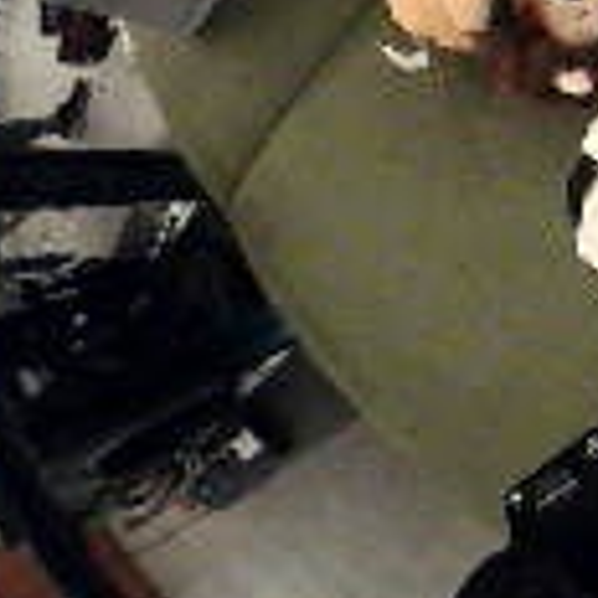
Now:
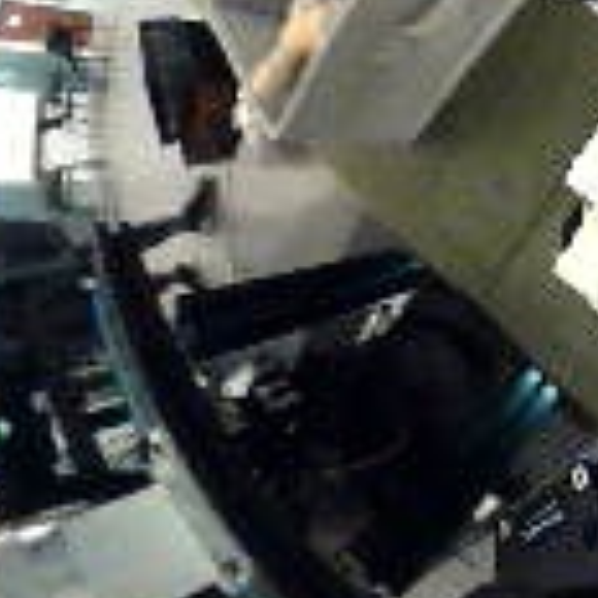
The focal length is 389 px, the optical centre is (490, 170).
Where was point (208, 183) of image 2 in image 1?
[82, 85]
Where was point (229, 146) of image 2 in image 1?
[100, 47]
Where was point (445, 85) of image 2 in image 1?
out of view
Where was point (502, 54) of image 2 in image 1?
out of view
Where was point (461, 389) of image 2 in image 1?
[231, 313]
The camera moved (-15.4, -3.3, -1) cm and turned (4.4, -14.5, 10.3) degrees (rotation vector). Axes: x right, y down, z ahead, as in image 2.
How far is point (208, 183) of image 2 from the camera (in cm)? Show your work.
Match in image 1: (82, 85)
Lens distortion: too large to triangulate
Estimated depth ≈ 168.3 cm
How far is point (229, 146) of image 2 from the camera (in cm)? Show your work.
Match in image 1: (100, 47)
Lens distortion: too large to triangulate
Estimated depth ≈ 122.3 cm
